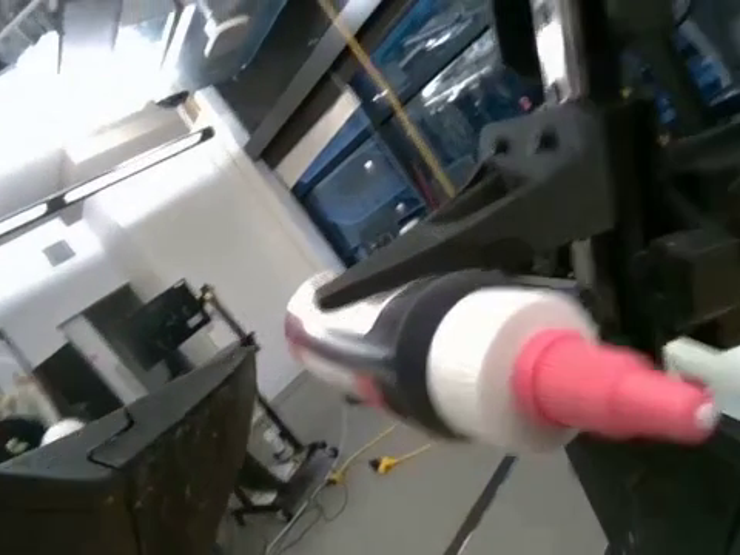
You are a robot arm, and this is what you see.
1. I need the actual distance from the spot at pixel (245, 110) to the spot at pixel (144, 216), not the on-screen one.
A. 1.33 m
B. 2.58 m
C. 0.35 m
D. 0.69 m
A. 1.33 m
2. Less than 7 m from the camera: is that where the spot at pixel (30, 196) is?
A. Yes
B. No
A. Yes
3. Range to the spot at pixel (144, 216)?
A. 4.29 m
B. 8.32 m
A. 4.29 m
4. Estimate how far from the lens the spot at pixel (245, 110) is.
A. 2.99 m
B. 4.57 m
B. 4.57 m
